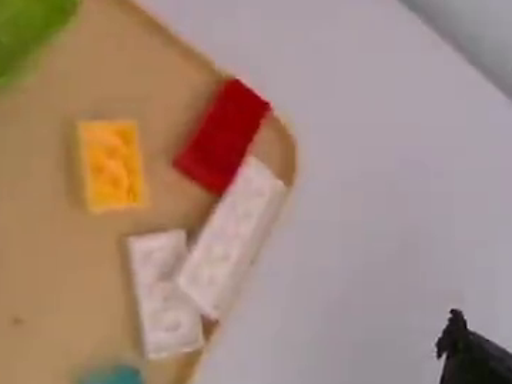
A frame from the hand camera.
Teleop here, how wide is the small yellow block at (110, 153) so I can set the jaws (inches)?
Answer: around 1.3 inches
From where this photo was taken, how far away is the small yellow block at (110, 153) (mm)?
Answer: around 305 millimetres
